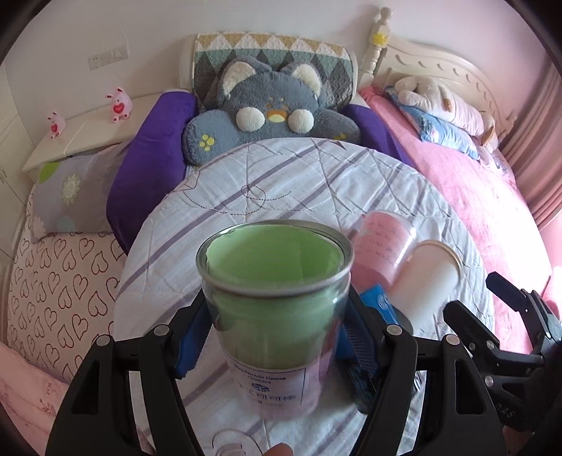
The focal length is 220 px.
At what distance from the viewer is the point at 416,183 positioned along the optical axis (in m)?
0.32

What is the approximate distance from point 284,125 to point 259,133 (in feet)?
0.32

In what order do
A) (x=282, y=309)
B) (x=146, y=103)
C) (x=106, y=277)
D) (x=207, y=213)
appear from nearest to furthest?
(x=282, y=309)
(x=207, y=213)
(x=106, y=277)
(x=146, y=103)

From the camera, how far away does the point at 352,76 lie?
728 mm

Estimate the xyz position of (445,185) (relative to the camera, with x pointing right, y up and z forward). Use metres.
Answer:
(0.618, 0.165, 0.599)

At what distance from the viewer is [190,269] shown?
0.20 m

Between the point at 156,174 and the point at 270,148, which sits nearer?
the point at 270,148

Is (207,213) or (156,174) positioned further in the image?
(156,174)

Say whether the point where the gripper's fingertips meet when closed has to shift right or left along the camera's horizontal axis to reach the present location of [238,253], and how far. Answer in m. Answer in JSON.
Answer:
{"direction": "left", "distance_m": 0.018}

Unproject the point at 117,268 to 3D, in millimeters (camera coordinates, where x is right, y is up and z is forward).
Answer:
(-534, -126, 575)

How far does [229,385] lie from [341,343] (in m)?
0.10

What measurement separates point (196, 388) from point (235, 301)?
142 millimetres

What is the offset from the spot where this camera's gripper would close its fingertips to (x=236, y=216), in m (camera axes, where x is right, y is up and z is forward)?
(-0.044, 0.050, 0.109)

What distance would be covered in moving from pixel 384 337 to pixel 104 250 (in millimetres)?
844

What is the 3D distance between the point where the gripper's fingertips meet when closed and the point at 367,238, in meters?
0.11

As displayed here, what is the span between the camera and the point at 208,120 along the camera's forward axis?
0.62 meters

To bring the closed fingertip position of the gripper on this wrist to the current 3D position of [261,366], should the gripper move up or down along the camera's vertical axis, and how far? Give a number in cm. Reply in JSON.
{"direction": "down", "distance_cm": 2.4}

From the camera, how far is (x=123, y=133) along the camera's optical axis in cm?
66.2

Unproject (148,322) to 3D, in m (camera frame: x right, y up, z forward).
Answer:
(-0.121, -0.086, 0.165)

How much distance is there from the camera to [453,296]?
21.9 centimetres

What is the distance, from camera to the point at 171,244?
8.27 inches

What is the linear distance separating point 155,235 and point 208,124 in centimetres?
54.0

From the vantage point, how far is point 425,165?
25.12 inches

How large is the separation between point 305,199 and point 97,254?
0.77m

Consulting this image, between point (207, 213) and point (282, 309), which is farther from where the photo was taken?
point (207, 213)

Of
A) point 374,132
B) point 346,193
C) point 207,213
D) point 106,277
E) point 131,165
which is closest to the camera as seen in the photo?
point 207,213

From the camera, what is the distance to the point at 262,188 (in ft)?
0.86
